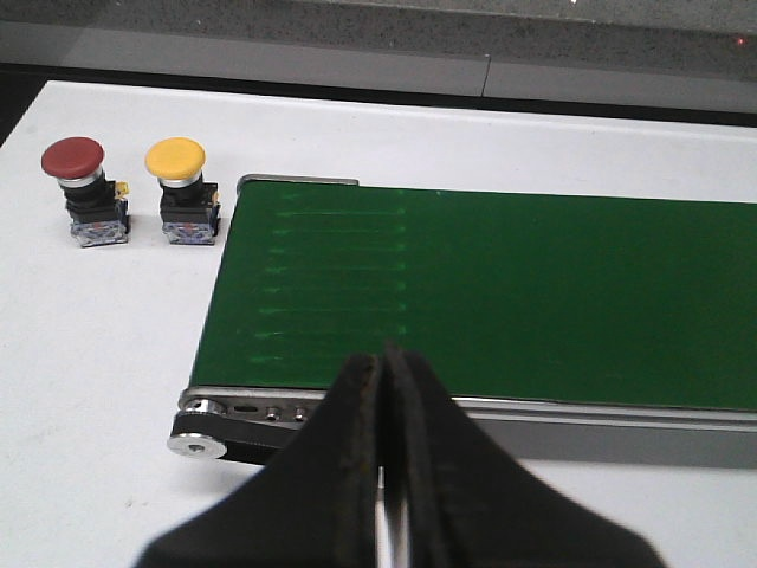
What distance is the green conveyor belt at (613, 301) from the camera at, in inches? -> 13.1in
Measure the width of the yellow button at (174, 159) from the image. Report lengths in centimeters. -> 3.7cm
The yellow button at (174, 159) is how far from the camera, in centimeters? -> 38.3cm
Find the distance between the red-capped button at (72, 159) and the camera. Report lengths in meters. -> 0.377m
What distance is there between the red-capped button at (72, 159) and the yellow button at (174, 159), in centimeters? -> 6.3cm
